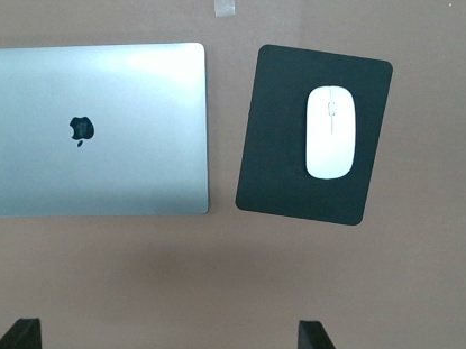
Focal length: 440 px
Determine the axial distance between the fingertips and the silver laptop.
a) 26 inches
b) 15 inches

b

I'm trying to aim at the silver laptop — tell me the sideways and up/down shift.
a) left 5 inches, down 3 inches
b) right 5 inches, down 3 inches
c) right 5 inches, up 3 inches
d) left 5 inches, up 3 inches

d

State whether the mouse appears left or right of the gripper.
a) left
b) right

b

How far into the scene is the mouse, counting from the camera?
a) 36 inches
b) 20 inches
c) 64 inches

b

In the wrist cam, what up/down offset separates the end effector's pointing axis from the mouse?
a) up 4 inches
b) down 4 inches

a

